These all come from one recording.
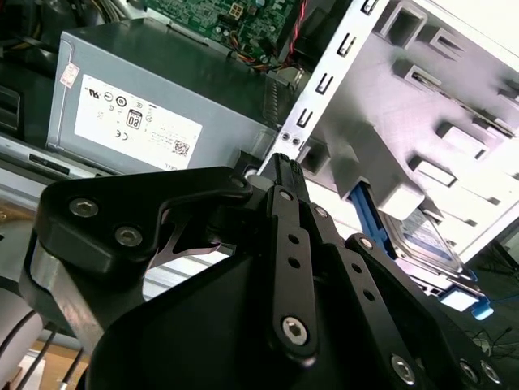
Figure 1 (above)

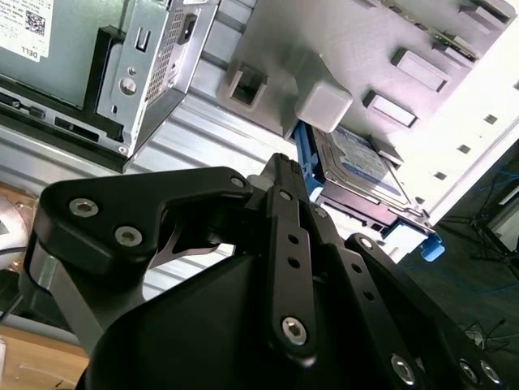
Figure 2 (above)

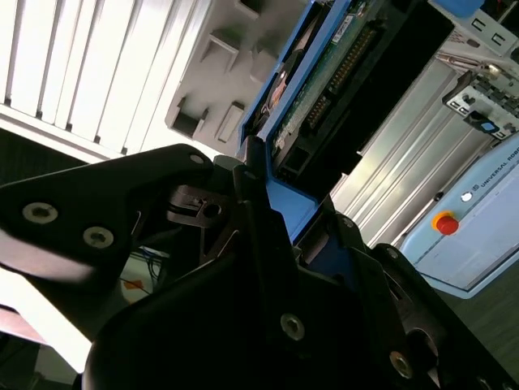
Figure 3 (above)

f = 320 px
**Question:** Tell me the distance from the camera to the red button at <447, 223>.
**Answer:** 48.1 centimetres

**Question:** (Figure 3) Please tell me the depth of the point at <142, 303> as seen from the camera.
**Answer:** 6.4 centimetres

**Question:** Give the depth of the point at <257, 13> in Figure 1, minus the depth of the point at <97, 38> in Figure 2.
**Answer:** 12.9 centimetres

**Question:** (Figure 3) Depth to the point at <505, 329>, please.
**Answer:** 212.7 centimetres

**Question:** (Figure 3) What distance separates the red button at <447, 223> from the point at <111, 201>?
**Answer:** 51.7 centimetres

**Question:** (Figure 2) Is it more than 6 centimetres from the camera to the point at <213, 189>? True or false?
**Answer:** true

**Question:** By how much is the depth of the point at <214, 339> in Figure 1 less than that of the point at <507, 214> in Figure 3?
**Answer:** 45.0 centimetres

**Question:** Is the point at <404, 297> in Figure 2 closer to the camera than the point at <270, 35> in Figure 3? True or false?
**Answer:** true

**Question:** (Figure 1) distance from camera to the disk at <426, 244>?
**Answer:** 30.5 centimetres

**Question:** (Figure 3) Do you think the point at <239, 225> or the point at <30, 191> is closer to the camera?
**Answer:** the point at <30, 191>

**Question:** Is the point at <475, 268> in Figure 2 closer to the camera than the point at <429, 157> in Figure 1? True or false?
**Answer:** false

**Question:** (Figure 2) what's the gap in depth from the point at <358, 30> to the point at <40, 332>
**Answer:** 52.6 centimetres

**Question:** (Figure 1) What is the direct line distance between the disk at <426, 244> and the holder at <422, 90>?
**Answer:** 16.1 centimetres

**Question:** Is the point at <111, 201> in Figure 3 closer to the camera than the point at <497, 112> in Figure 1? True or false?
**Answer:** true

